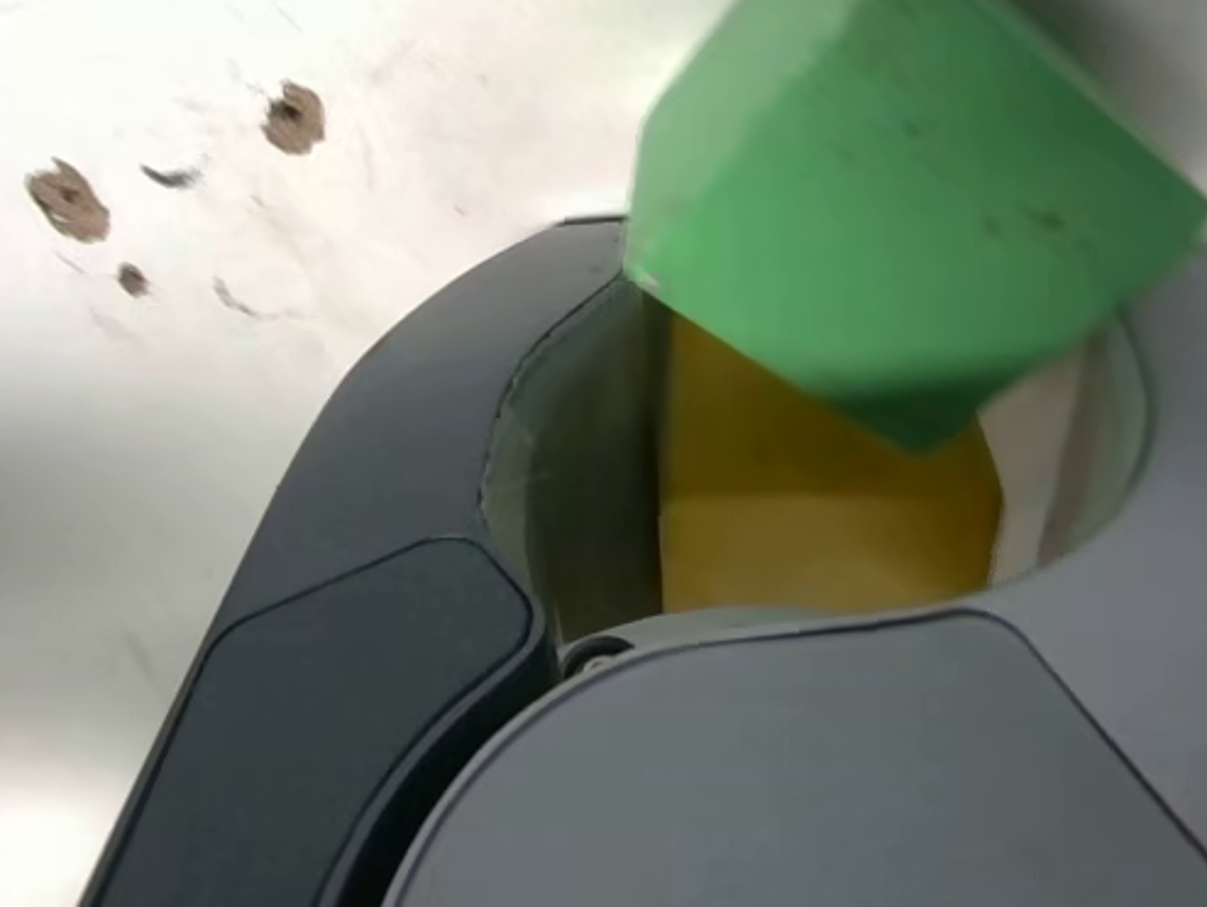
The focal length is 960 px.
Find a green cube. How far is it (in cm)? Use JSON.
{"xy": [890, 196], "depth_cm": 8.4}
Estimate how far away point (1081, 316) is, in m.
0.087
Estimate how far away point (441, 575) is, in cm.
7.2
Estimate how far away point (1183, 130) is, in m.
0.123
